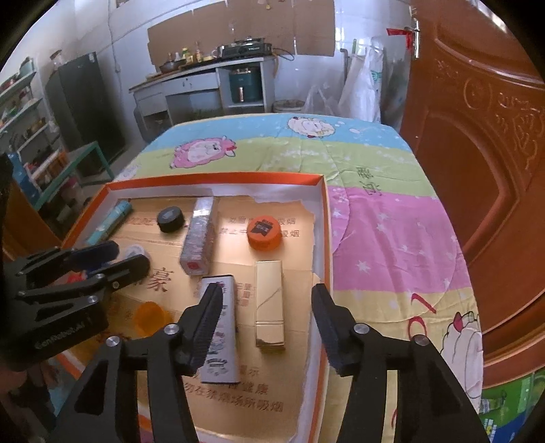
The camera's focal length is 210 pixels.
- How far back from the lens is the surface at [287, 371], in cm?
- 11.6 cm
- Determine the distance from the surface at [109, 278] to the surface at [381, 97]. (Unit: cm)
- 156.8 cm
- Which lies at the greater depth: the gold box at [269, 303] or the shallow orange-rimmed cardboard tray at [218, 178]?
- The shallow orange-rimmed cardboard tray
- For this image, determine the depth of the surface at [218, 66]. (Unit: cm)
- 107.8 cm
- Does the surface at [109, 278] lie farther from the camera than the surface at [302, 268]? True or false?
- False
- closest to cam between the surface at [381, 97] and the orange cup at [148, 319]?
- The orange cup at [148, 319]
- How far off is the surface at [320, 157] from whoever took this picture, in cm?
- 27.5 cm
